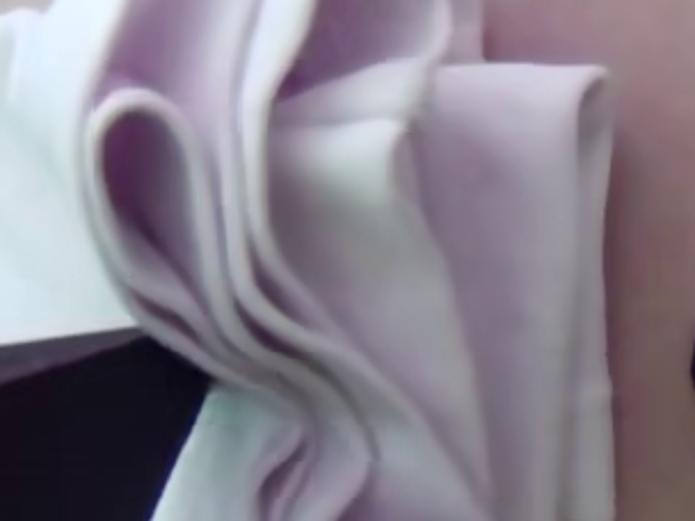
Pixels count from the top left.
The estimated distance from the surface at x=92, y=209 to the surface at x=666, y=279 is eight centimetres.
The surface at x=563, y=23 lies at roughly twelve centimetres from the camera.
Along the camera's viewing axis, the surface at x=92, y=209 is eight centimetres out.
